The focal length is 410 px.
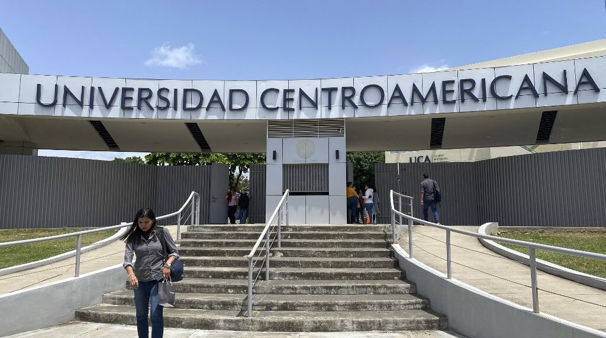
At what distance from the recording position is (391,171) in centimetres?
1617

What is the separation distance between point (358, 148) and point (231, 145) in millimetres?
5367

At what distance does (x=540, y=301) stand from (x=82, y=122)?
1327 centimetres

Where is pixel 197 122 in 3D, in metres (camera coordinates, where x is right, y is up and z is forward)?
(-3.23, 1.44, 12.57)

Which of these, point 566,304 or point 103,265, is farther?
point 103,265

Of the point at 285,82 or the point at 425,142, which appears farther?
the point at 425,142

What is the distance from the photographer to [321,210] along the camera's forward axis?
11.8 m

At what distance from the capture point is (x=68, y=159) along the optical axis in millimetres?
14352

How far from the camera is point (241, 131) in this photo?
14.3 metres

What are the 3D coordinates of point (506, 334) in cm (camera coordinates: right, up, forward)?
(223, -181, 450)

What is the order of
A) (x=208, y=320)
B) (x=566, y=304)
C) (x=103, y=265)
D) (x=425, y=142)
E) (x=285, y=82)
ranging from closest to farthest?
(x=566, y=304), (x=208, y=320), (x=103, y=265), (x=285, y=82), (x=425, y=142)

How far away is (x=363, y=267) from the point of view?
7672 mm

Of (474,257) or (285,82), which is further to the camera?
(285,82)

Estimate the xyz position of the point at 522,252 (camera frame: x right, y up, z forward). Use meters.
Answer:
(4.34, -1.64, 8.13)

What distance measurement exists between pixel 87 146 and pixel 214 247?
11.3m

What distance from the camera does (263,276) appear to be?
283 inches

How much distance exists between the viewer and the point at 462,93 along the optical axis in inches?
450

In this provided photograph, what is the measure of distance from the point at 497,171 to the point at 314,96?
7352 millimetres

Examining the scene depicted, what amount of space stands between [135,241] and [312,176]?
26.2 ft

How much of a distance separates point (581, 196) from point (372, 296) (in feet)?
29.0

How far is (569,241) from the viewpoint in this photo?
915cm

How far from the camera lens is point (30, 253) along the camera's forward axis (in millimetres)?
8805

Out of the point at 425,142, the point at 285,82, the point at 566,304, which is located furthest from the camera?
the point at 425,142
